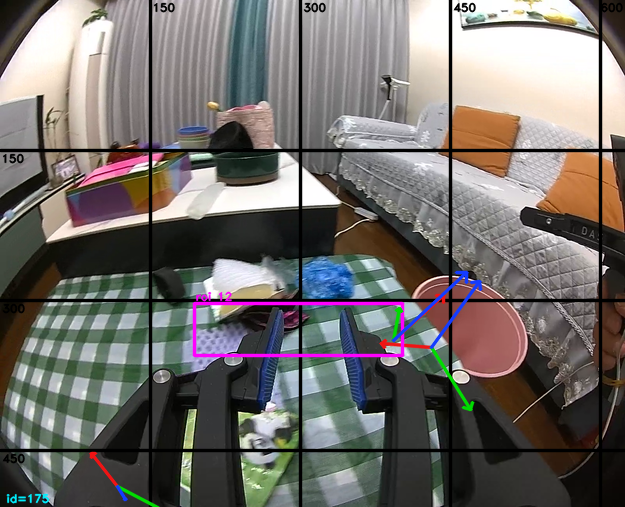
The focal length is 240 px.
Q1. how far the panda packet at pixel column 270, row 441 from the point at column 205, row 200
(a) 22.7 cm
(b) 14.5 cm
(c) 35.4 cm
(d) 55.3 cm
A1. (c)

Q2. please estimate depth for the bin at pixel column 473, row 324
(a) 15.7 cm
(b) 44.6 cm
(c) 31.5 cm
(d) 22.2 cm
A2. (b)

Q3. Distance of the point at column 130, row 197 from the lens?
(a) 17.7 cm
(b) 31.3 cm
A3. (b)

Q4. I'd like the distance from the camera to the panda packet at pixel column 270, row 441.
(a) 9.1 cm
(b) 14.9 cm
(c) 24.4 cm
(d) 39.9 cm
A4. (b)

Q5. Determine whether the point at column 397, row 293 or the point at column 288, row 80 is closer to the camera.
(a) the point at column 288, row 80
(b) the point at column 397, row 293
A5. (b)

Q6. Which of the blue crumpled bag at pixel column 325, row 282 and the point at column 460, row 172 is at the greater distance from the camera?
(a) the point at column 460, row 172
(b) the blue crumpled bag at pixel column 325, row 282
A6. (a)

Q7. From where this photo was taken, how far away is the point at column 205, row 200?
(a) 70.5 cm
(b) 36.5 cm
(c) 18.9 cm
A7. (b)

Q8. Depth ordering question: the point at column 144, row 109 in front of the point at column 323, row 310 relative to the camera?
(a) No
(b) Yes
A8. (a)

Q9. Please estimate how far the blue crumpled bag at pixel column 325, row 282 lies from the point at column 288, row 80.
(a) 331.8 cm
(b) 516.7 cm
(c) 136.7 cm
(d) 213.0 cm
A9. (d)

